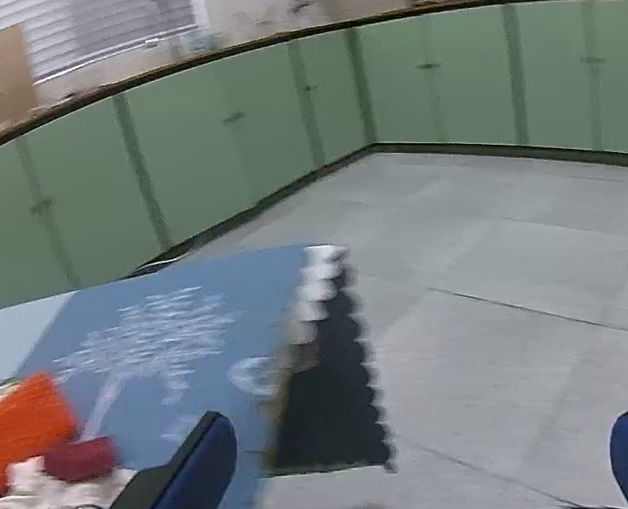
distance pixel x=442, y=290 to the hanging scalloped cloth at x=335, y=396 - 0.8 m
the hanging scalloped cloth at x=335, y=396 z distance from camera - 0.6 m
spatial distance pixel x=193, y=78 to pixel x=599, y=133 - 1.7 m
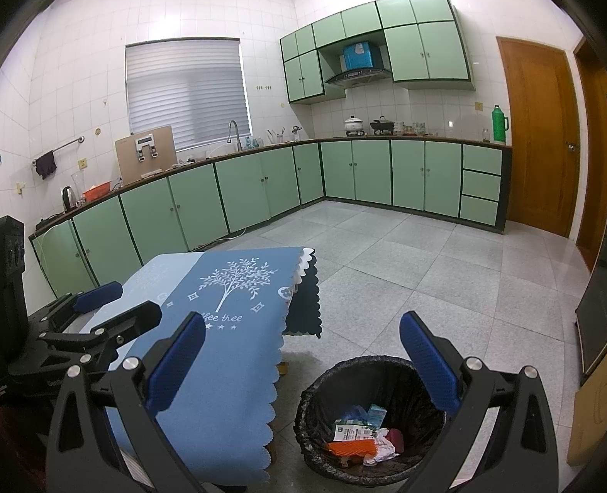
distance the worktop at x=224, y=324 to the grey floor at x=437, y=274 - 1.3 m
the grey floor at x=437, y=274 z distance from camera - 1.3 m
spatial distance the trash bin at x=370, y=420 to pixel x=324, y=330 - 0.5 m
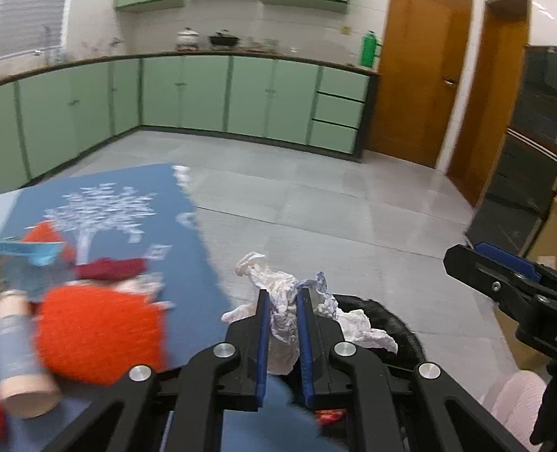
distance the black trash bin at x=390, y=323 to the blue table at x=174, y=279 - 0.4 m
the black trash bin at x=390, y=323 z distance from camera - 0.5 m
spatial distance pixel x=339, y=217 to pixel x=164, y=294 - 1.2 m
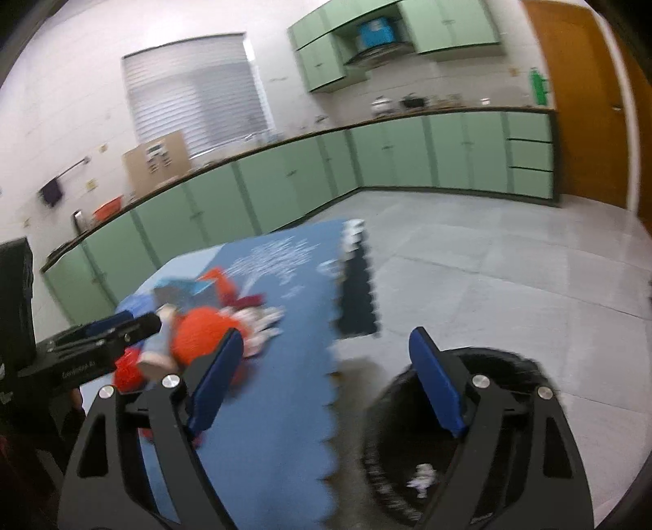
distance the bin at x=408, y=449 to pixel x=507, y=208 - 1.8 m
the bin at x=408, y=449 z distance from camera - 0.4 m
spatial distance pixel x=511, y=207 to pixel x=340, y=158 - 1.7 m
